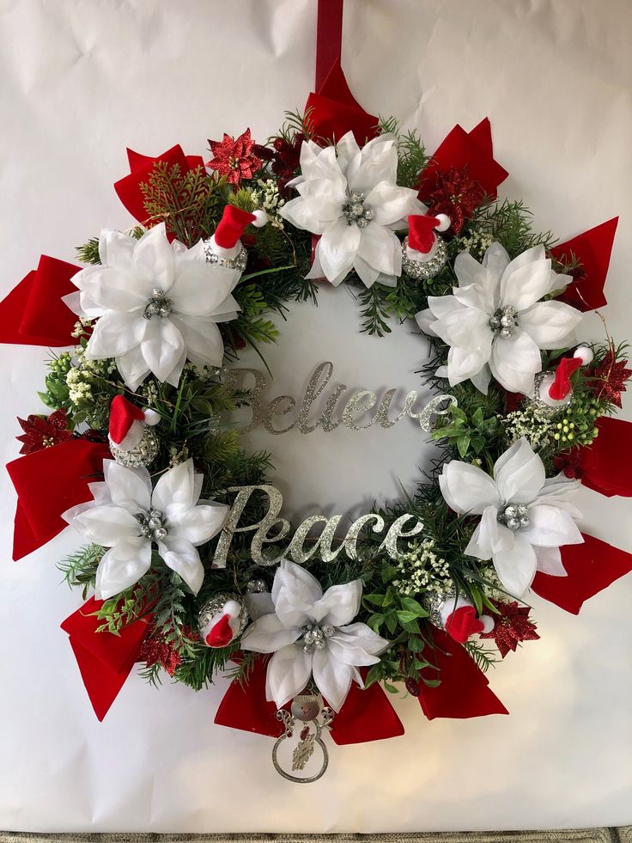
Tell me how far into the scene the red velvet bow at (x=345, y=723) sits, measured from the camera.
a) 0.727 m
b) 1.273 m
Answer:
a
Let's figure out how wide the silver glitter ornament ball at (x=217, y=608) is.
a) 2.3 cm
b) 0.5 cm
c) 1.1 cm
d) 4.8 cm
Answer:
d
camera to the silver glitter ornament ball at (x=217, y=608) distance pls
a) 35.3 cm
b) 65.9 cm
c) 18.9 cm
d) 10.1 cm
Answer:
b
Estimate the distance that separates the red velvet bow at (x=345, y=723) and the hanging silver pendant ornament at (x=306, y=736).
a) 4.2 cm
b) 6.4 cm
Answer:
a
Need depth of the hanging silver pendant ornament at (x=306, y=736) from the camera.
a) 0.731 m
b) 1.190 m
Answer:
a
